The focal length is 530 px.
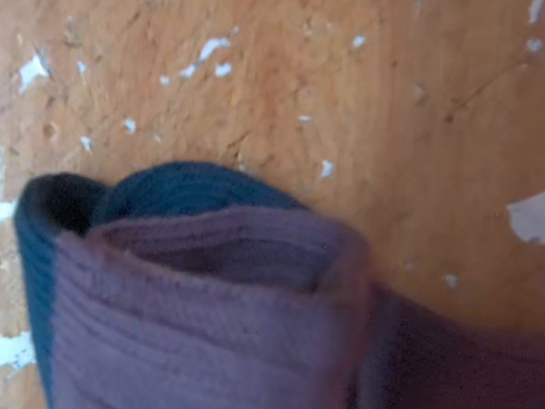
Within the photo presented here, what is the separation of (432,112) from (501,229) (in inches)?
1.01

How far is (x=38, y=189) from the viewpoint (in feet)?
0.310

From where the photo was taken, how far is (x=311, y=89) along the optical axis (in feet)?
0.359

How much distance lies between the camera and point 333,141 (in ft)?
0.363

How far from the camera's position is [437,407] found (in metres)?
0.112

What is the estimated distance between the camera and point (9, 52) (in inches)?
3.83

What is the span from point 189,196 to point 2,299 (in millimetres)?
43

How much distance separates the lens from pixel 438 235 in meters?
0.115

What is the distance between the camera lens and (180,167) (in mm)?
103

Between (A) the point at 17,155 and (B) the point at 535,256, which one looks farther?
(B) the point at 535,256

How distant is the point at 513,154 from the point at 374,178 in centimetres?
2.7

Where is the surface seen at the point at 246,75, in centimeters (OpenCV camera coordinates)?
(-0.6, -2.3, 10.7)

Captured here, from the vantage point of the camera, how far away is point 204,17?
4.14 inches

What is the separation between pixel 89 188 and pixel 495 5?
8.3 centimetres

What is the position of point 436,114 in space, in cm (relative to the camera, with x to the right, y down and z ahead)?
(2.9, -1.5, 11.5)
